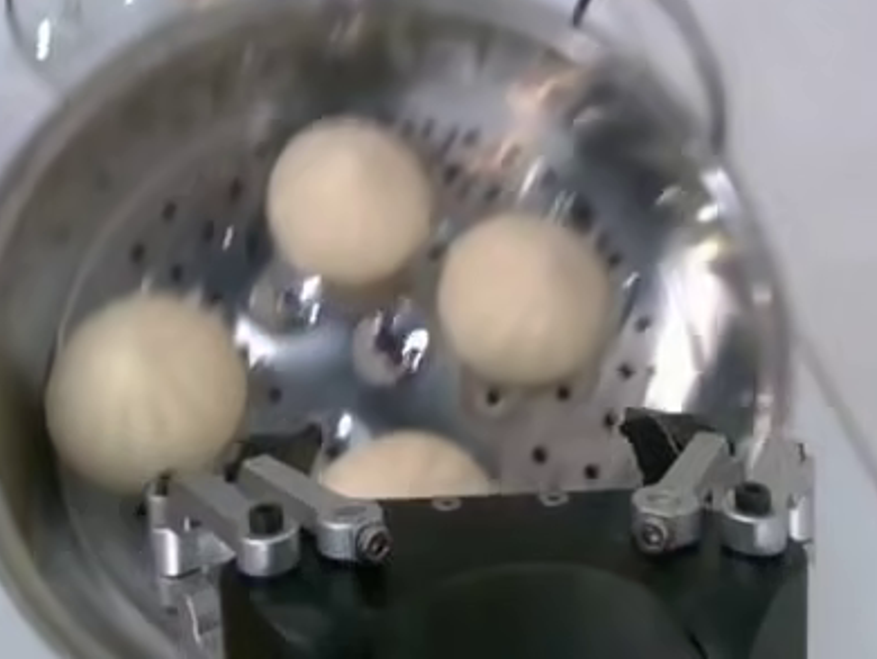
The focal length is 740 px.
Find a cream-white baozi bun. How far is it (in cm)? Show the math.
Position in the image: (147, 392)
Endpoints: (48, 423), (239, 357)
Size in pixels = sqrt((239 - 48)^2 + (423 - 357)^2) = 202 px
Physical size: about 7.5 cm
Depth = focal length * physical size / size in pixels = 740 * 7.5 / 202 = 27.5 cm
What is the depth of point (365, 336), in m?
0.342
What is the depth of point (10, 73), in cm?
56.0
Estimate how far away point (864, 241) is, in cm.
56.5
